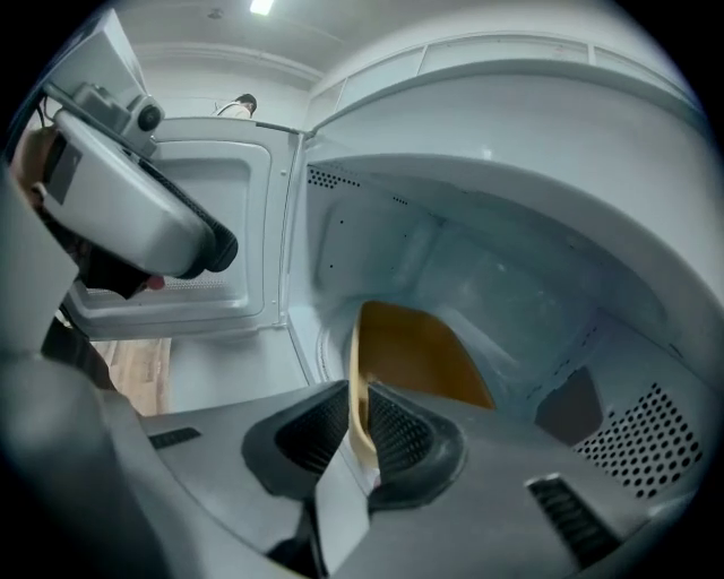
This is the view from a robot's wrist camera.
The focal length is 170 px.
Estimate the true distance between the point at [364, 176] and the yellow container at [420, 352]. In cm, please. Digits only. 21.2
Depth estimate for the yellow container at [420, 352], please. In cm, please. Digits only. 19.6
Tell me the distance between the camera and the point at [364, 176]. In cm, please. Digits only. 16.4
Which one is more in the foreground, the point at [475, 258] or the point at [324, 364]? point at [324, 364]
For the point at [275, 347] and the point at [363, 249], which is farther from the camera? point at [363, 249]
